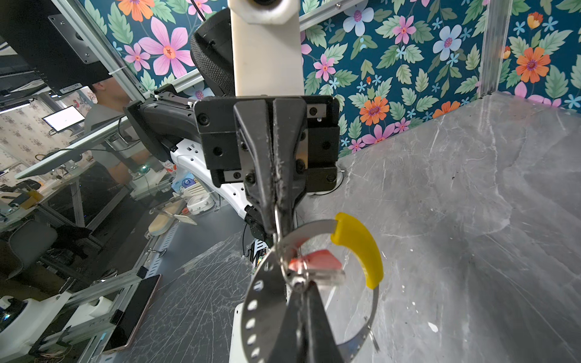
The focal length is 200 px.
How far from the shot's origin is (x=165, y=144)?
0.391 metres

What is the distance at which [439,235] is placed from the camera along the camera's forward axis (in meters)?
0.394

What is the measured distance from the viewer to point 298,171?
0.151m

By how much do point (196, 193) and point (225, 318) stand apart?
1.565 ft

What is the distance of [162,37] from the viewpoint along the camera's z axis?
0.529 meters

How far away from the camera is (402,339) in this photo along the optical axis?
0.305m

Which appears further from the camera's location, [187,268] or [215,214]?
[215,214]

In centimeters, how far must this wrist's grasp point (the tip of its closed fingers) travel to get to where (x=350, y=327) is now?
31.9

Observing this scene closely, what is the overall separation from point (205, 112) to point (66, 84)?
0.774 meters

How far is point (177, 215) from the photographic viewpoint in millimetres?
745

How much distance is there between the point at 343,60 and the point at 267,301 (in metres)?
0.658

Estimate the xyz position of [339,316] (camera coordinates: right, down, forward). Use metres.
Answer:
(0.060, 0.233, 0.357)

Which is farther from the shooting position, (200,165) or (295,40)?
(200,165)

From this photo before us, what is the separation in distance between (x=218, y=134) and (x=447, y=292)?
15.60 inches

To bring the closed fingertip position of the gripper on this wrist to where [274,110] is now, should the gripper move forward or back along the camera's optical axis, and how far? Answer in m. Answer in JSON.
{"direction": "forward", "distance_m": 0.029}

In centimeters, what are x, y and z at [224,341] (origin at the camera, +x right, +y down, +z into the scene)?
(-15.7, 30.2, 39.5)

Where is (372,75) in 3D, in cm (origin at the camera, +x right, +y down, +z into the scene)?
(21.7, -29.7, 65.2)

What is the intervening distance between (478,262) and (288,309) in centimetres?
40.6

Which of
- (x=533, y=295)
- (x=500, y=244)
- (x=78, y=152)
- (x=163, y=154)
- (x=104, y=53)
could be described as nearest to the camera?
(x=533, y=295)

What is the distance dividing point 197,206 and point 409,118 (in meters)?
0.825

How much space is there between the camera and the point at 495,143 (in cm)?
50.3

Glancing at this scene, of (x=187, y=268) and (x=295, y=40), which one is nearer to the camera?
(x=295, y=40)

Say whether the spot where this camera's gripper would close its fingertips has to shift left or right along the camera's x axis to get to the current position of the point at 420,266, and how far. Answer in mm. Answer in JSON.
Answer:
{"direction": "right", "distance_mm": 208}

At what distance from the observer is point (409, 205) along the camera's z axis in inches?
18.40

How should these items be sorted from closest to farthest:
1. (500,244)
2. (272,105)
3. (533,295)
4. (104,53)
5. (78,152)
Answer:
(272,105)
(533,295)
(500,244)
(104,53)
(78,152)

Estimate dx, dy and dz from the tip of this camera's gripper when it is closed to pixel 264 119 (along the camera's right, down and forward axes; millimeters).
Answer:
(-22, -81, 24)

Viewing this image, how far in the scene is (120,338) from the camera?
18.90 inches
